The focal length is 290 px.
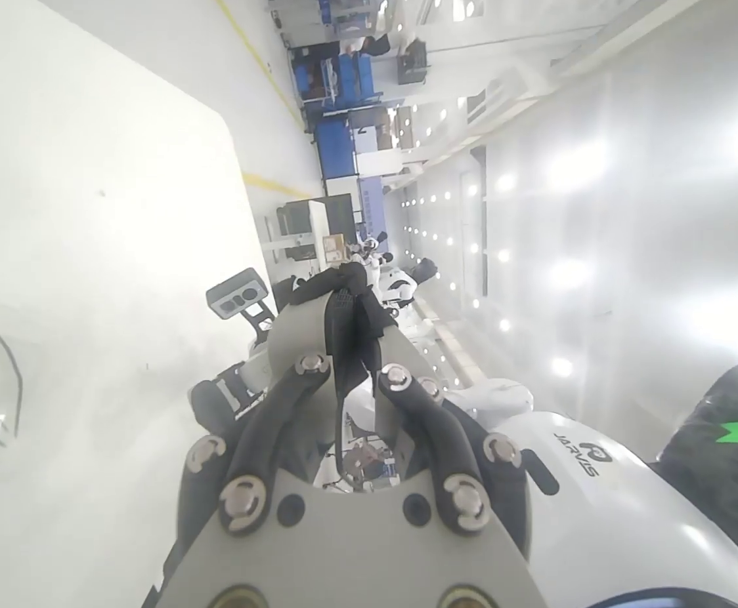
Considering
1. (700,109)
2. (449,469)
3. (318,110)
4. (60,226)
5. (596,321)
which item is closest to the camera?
(449,469)

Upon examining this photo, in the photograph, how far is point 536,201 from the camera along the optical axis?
446.2 centimetres

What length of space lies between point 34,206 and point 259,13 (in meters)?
4.855

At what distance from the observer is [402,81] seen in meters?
4.836

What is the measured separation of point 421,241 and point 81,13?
224.12 inches

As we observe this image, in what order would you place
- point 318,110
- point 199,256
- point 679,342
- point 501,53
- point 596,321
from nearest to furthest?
point 199,256 → point 679,342 → point 596,321 → point 501,53 → point 318,110

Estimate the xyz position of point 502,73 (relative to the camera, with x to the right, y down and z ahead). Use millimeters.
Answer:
(2003, -3486, 4439)

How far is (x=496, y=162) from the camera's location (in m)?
5.209

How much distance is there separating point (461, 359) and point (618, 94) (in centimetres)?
440.8

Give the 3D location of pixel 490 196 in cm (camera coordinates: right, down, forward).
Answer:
(222.6, -199.5, 545.3)

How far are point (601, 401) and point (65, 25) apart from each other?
201.47 inches

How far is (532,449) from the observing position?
0.429m

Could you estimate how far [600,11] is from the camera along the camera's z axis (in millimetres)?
3217

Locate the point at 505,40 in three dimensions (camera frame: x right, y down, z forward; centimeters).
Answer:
(188.9, -365.5, 408.2)

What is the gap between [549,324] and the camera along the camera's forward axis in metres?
4.536

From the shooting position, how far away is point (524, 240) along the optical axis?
479.7 centimetres

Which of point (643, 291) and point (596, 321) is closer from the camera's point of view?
point (643, 291)

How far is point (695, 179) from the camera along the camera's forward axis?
2701mm

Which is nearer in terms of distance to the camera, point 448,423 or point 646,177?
point 448,423

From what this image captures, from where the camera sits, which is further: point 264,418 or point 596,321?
point 596,321

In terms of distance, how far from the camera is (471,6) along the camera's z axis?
4289 mm

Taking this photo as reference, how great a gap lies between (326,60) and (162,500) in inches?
243.09

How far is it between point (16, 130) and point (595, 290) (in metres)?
4.712
